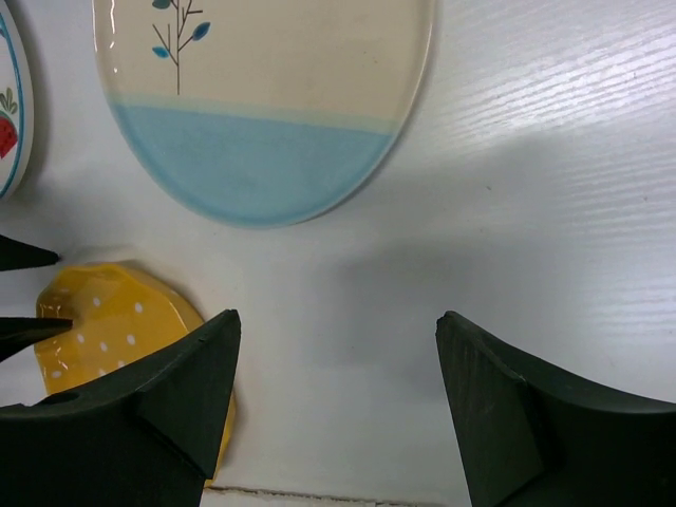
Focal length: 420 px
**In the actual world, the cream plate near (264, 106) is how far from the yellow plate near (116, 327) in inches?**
8.4 inches.

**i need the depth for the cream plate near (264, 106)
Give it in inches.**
9.0 inches.

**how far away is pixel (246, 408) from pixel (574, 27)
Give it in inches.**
11.5 inches.

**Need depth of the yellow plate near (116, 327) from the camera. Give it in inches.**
12.6 inches.

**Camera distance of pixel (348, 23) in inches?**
7.9 inches.

